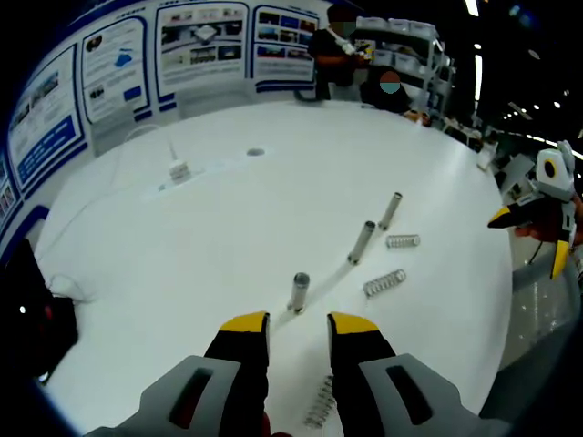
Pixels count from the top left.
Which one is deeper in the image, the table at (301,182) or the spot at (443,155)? The spot at (443,155)
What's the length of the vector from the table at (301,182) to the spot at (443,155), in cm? About 68.2 centimetres
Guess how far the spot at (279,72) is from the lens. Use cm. About 175.1 centimetres
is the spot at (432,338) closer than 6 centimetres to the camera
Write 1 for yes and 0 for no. 0
